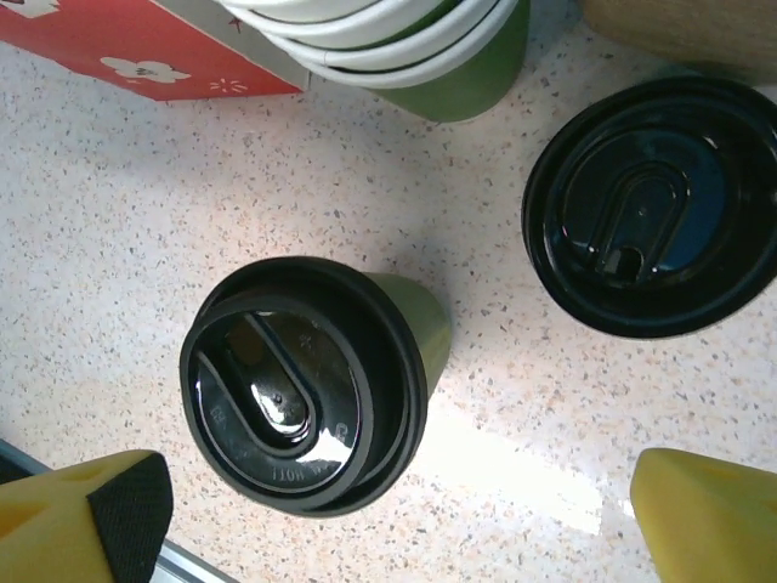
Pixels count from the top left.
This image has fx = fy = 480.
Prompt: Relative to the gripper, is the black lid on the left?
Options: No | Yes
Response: Yes

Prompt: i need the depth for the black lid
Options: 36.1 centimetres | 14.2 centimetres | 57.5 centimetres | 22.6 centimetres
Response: 14.2 centimetres

